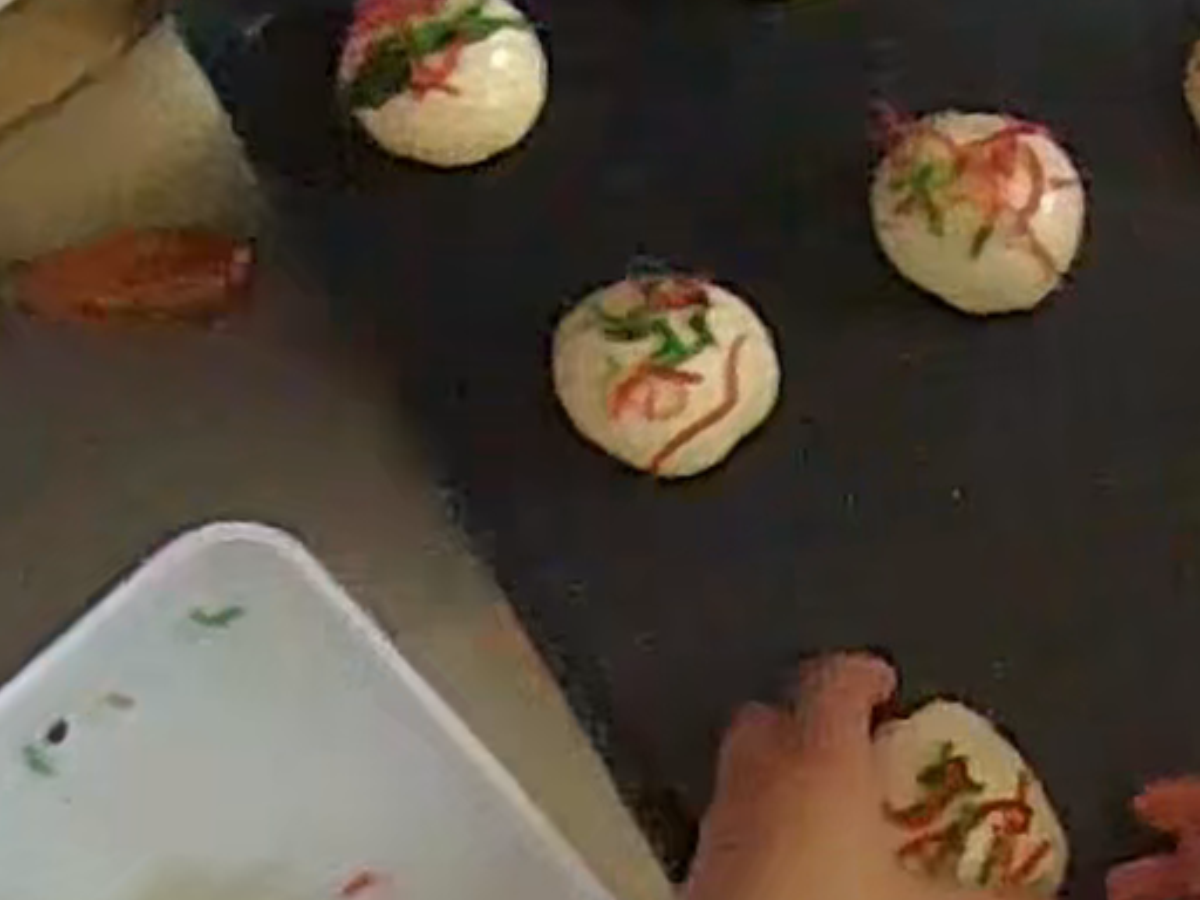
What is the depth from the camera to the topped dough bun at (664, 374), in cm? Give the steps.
Opposite edges: (550, 373), (781, 373)
Actual size parallel to the image plane ≈ 7.5 cm
Size in pixels = 781 − 550 = 231 px
Focal length ≈ 1860 px
Depth = focal length × actual size / size in pixels = 1860 × 7.5 / 231 = 60.4 cm
